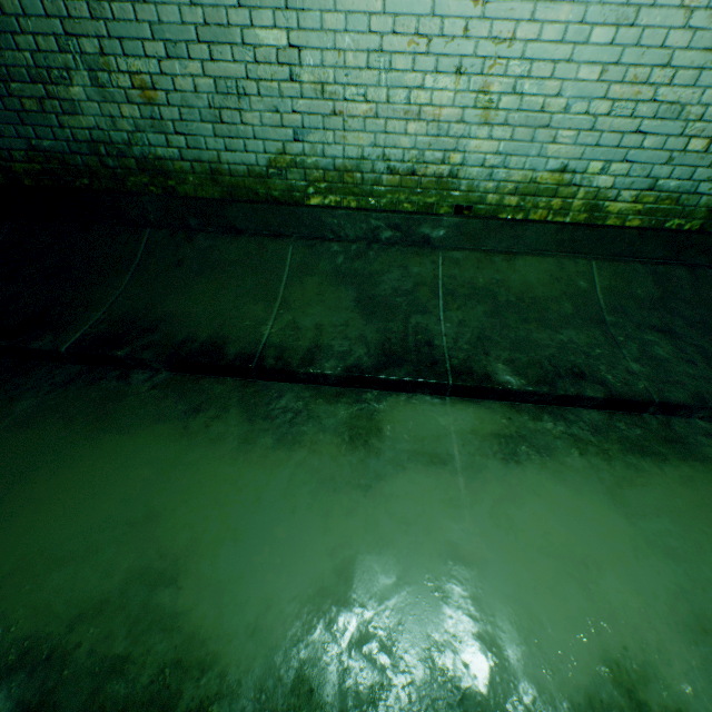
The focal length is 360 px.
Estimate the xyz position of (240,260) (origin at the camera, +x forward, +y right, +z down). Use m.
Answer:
(2.96, -0.96, -0.79)

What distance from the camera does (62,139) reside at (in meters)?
2.89

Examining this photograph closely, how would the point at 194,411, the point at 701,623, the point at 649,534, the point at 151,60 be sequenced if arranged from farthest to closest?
1. the point at 151,60
2. the point at 194,411
3. the point at 649,534
4. the point at 701,623

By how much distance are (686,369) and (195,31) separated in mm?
4024

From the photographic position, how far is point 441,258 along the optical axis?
2.96 m

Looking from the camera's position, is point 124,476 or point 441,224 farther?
point 441,224

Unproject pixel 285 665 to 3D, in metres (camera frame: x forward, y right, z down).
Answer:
(1.23, -0.24, 1.07)

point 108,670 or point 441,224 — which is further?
point 441,224

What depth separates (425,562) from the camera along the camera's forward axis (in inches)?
59.4

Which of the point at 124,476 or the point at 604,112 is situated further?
the point at 604,112

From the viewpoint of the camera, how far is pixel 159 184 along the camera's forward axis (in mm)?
3045

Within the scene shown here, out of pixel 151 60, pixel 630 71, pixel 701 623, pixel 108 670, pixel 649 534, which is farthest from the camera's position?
pixel 151 60

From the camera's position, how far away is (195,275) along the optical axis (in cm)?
289

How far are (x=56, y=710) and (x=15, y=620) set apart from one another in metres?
0.38

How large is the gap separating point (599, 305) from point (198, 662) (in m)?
3.23

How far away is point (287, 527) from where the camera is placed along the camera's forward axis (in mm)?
1598

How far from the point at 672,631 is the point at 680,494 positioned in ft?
2.39

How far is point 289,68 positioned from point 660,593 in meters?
3.58

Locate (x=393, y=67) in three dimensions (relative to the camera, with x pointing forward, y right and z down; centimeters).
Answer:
(244, 26, -198)

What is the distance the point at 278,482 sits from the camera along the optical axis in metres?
1.77

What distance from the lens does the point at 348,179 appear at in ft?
9.52

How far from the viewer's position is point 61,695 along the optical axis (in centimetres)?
115

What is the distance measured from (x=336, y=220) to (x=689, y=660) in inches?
124
